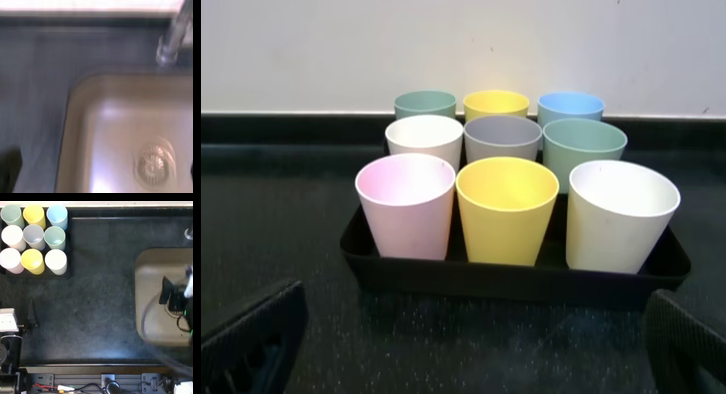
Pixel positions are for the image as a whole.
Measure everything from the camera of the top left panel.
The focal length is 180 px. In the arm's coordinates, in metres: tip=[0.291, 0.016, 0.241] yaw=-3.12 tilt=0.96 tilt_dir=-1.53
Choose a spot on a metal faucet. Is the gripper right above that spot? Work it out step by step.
Metal faucet: at (177, 32)
Where the gripper would land: (110, 178)
Error right in the image ~ 0.126 m
Error up in the image ~ 0.253 m
Image right, in the arm's axes = (cos(yaw), sin(yaw)) = (cos(-3.12), sin(-3.12)) = (-1.000, -0.022)
Image up, in the arm's axes = (-sin(yaw), cos(yaw)) = (0.022, -1.000)
Move = error right * image right + error up * image up = 0.126 * (-1.000, -0.022) + 0.253 * (0.022, -1.000) = (-0.120, -0.256) m
New position = tip + move = (0.291, 0.016) + (-0.120, -0.256) = (0.171, -0.240) m
Distance to move = sqrt((-0.120)**2 + (-0.256)**2) = 0.283 m
Lined up (within 0.02 m)? 0.283 >= 0.02, so no
